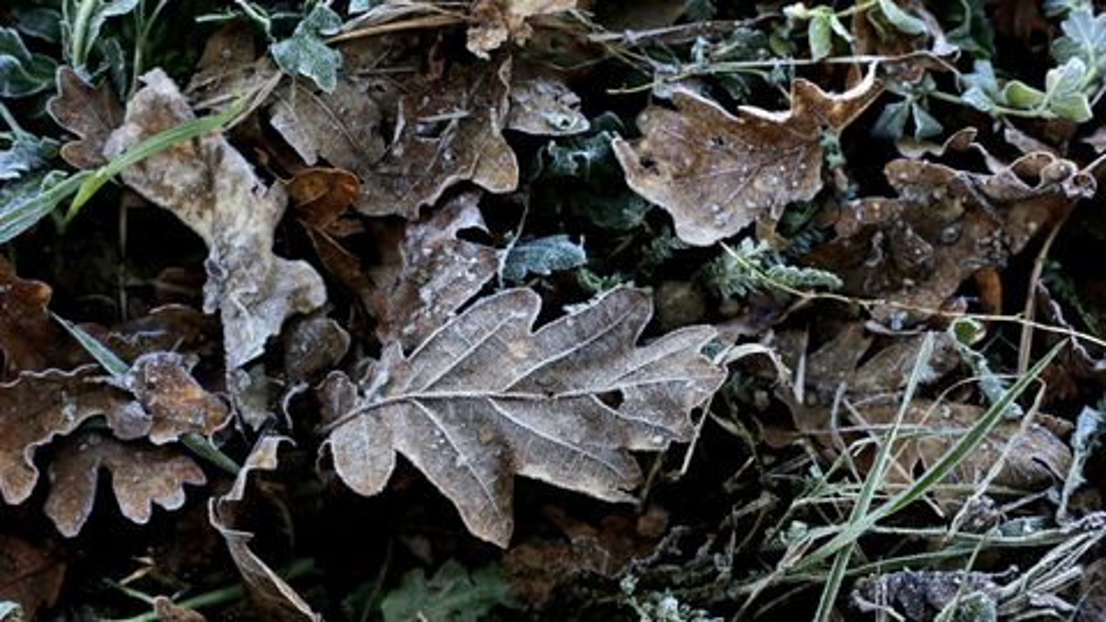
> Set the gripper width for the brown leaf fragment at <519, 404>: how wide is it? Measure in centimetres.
roughly 6.3 cm
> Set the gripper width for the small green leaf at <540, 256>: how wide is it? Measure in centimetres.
roughly 1.0 cm
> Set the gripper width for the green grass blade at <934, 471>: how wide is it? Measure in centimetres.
roughly 0.4 cm
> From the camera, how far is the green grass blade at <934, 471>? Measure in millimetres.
roughly 514 mm
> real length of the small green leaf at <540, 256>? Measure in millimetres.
roughly 21 mm
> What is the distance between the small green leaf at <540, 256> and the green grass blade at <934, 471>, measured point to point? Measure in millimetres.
roughly 115 mm
